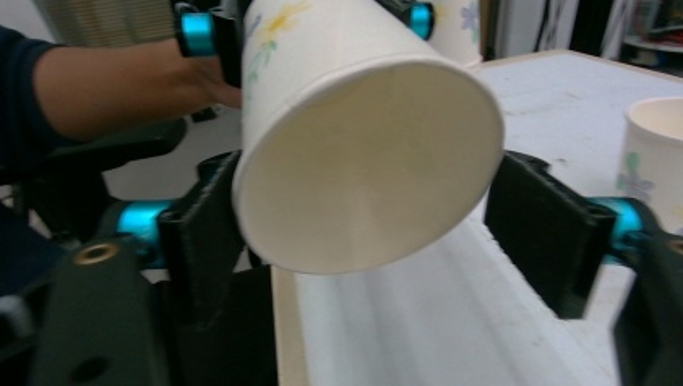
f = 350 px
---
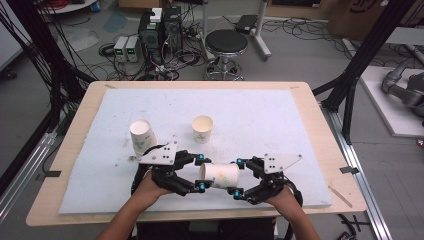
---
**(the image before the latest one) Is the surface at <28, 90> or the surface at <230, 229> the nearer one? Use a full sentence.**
The nearer to the camera, of the surface at <28, 90> and the surface at <230, 229>, is the surface at <230, 229>.

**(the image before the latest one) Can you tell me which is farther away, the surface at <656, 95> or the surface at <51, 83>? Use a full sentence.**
Depth comparison of the surface at <656, 95> and the surface at <51, 83>: the farther is the surface at <656, 95>.

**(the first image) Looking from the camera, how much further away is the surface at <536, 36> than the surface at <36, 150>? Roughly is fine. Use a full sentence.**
From the camera, the surface at <536, 36> is more distant than the surface at <36, 150> by 1911 millimeters.

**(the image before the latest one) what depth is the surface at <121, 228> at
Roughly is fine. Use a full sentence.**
The distance between the lens and the surface at <121, 228> is 79 millimeters.

